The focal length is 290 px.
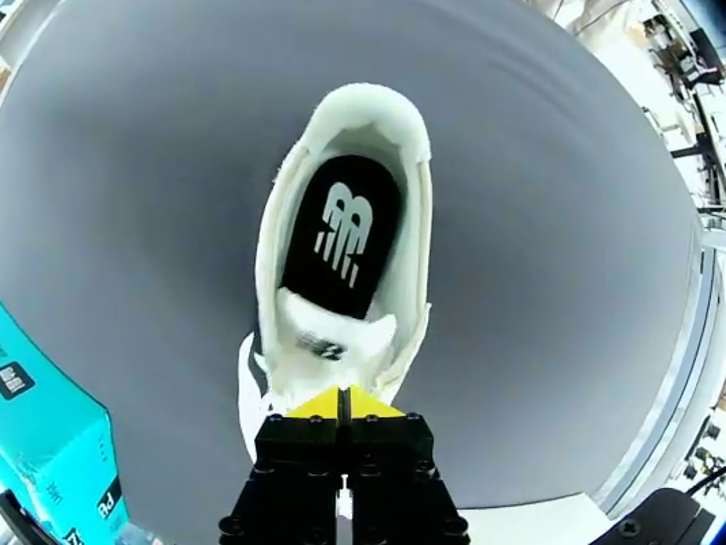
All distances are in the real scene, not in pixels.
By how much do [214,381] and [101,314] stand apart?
5.45 inches

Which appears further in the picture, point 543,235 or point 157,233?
point 543,235

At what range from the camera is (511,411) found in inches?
9.62

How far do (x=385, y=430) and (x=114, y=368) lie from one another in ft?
0.939

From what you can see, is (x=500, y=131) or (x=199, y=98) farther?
(x=500, y=131)

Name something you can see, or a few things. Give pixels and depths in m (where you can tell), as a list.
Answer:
- white tongue (322,340): 0.113 m
- black insole (344,237)

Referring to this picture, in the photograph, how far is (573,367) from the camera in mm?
251

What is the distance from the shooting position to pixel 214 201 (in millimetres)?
196

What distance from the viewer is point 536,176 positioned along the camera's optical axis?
0.224 metres

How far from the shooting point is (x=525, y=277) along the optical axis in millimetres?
230

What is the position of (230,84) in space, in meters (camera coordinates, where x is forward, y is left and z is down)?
(0.187, 0.109, -0.161)

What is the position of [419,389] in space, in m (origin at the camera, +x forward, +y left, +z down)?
(0.228, -0.049, 0.099)

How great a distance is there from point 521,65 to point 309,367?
0.341 meters

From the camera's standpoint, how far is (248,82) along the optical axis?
188mm

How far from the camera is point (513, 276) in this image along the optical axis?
0.229 m

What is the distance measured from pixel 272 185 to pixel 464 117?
17.0 cm

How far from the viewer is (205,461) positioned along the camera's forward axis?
21.5cm

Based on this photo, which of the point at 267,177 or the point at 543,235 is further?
the point at 543,235
